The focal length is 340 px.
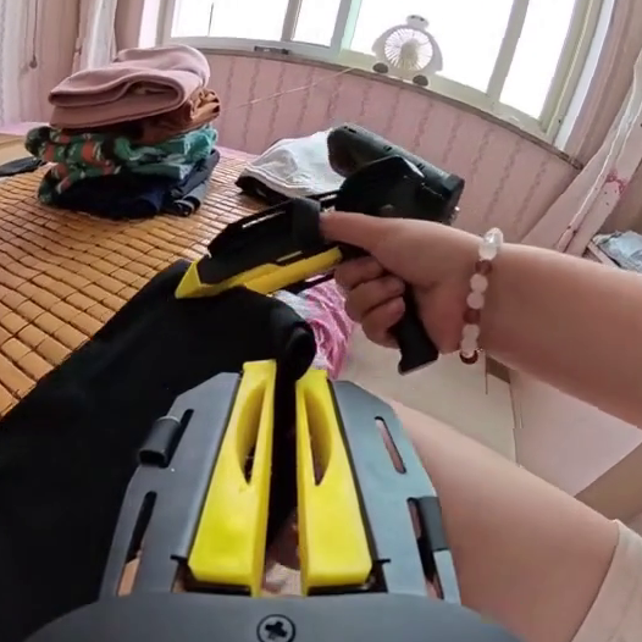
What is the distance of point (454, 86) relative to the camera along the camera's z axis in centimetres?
139.0

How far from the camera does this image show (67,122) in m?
0.479

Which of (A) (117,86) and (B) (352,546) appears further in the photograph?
(A) (117,86)

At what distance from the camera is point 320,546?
2.35 inches

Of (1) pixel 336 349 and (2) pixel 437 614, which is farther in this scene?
(1) pixel 336 349

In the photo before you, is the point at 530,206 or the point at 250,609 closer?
the point at 250,609

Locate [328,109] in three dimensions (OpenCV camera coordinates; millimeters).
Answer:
(54, -1030, 1520)

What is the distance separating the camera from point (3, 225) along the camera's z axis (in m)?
0.497

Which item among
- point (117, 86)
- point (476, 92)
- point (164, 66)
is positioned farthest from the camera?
point (476, 92)

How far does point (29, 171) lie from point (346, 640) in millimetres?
1215

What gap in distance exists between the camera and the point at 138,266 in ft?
1.547

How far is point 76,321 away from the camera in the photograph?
0.353m

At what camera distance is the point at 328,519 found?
6.6cm

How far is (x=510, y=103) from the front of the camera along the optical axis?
56.56 inches

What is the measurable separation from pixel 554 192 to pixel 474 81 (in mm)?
657

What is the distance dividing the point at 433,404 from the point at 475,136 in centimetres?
122.8

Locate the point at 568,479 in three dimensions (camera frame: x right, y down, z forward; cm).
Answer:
(76.0, 44.7, 82.1)

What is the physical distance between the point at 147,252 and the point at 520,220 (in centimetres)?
171.3

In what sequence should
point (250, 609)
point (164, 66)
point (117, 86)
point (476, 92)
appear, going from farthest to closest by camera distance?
point (476, 92) → point (164, 66) → point (117, 86) → point (250, 609)

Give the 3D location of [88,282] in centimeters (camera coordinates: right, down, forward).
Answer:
(-32.3, -6.2, 41.6)

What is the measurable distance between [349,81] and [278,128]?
1.406 ft

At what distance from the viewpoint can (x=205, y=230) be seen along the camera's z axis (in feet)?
1.995

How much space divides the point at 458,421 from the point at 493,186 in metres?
1.125
